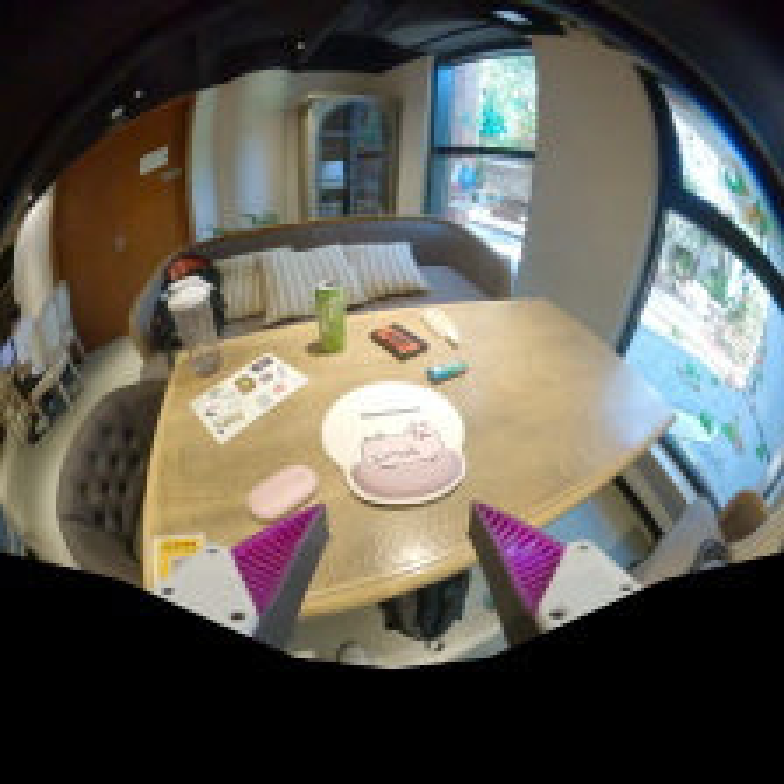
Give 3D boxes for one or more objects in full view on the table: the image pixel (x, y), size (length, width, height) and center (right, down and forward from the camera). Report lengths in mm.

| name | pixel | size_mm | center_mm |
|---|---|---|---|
| white cat mouse pad | [393, 442] | [243, 219, 17] | [10, 67, 478] |

